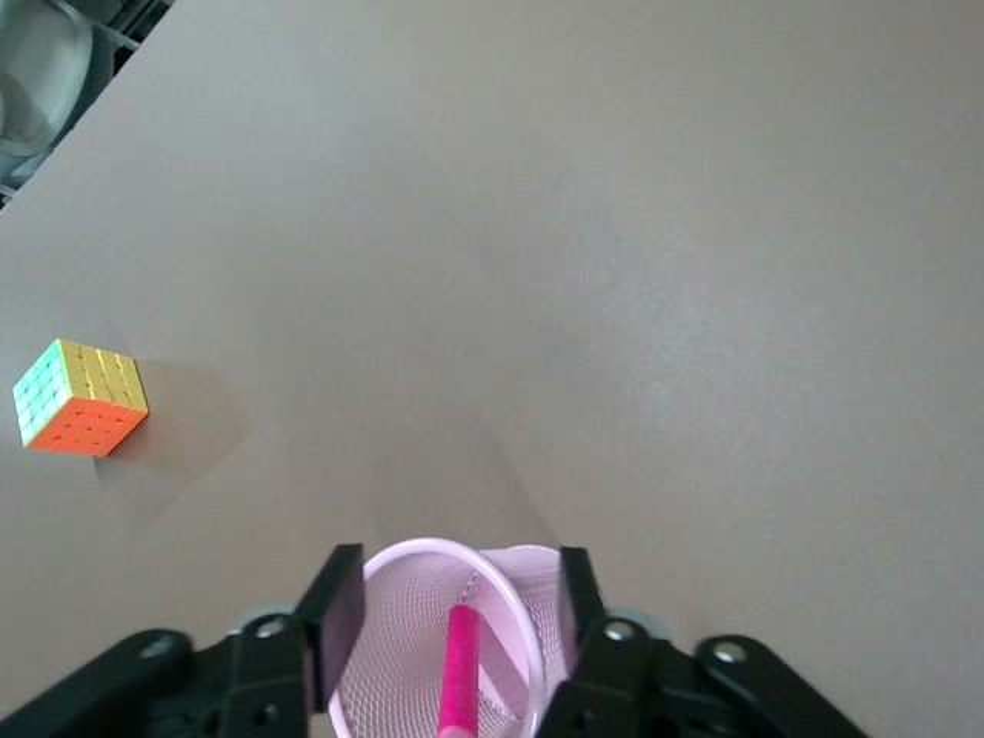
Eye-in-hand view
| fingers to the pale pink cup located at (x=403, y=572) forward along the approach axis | 7.5cm |
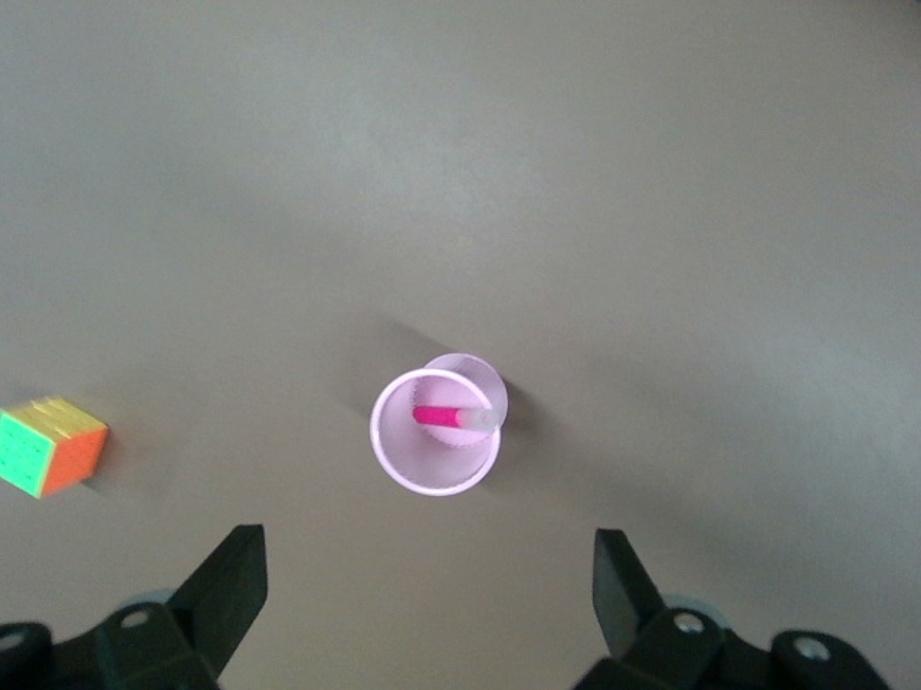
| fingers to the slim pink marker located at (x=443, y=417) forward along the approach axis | 24.4cm |
